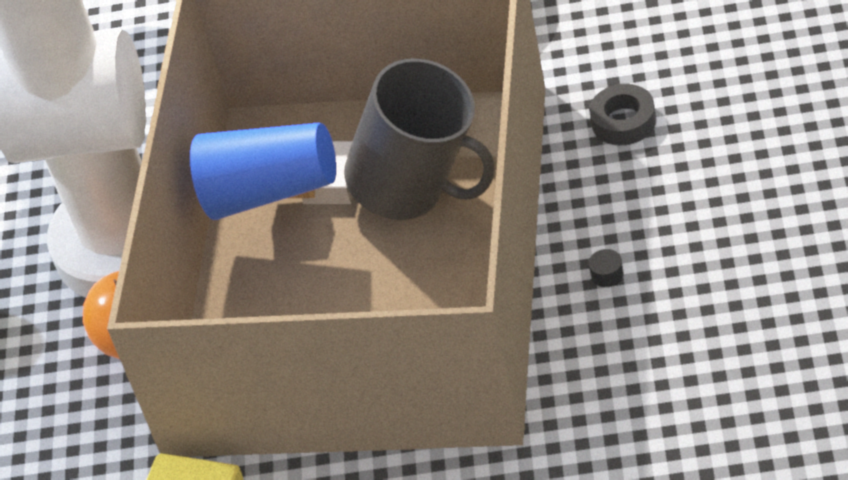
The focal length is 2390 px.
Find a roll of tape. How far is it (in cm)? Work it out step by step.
Location: (626, 127)
Edge pixels: (591, 119), (654, 109)
Span in the image = sqrt((654 - 591)**2 + (119 - 109)**2) = 64 px
Physical span ~ 5.6 cm
Distance from the camera = focal length * physical span / span in the image = 2390 * 5.6 / 64 = 209.1 cm
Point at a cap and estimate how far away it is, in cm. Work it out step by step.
Location: (606, 268)
Edge pixels: (603, 249), (609, 286)
Span in the image = sqrt((609 - 603)**2 + (286 - 249)**2) = 37 px
Physical span ~ 3.2 cm
Distance from the camera = focal length * physical span / span in the image = 2390 * 3.2 / 37 = 206.7 cm
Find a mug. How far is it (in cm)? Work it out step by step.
Location: (403, 160)
Edge pixels: (385, 68), (431, 207)
Span in the image = sqrt((431 - 385)**2 + (207 - 68)**2) = 146 px
Physical span ~ 13.2 cm
Distance from the camera = focal length * physical span / span in the image = 2390 * 13.2 / 146 = 216.1 cm
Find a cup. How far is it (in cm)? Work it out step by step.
Location: (260, 166)
Edge pixels: (192, 178), (336, 164)
Span in the image = sqrt((336 - 192)**2 + (178 - 164)**2) = 145 px
Physical span ~ 12.2 cm
Distance from the camera = focal length * physical span / span in the image = 2390 * 12.2 / 145 = 201.1 cm
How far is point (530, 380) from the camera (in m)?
1.956
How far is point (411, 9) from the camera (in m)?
2.105
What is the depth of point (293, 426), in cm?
191.9
